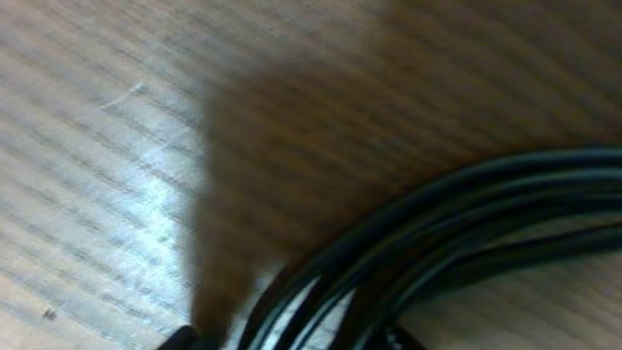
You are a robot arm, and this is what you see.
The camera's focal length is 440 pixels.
> Depth of the spot at pixel (181, 315) from the viewer? A rough figure will do.
9 cm.
> distance the spot at pixel (369, 267) and the spot at pixel (374, 2)
A rough figure will do.
5 cm.
> Compute the depth of the spot at pixel (303, 284) in camera coordinates. A rough figure will do.
9 cm.
> Could you estimate how far the spot at pixel (6, 78) is from the camera? A rough figure will do.
8 cm.
> What's the distance to the spot at pixel (398, 303) from the camera position? A rough figure will do.
9 cm.
> From where this photo was taken, how far away is the spot at pixel (369, 267)? A rough figure will do.
9 cm.
